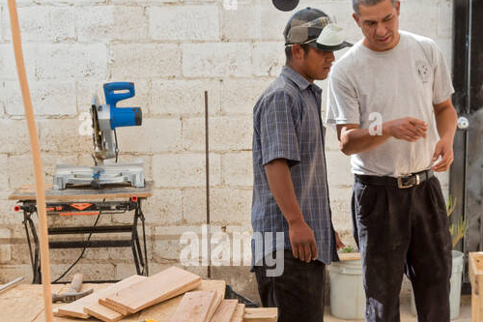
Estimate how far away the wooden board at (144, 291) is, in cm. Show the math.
Endpoints: (111, 309), (193, 273)
True size ≈ 32.0 cm
Size in the image = √((193 - 111)² + (309 - 273)²) = 90 px
Focal length ≈ 1040 px
Distance from the camera = focal length · true size / size in the image = 1040 · 32.0 / 90 = 369.8 cm
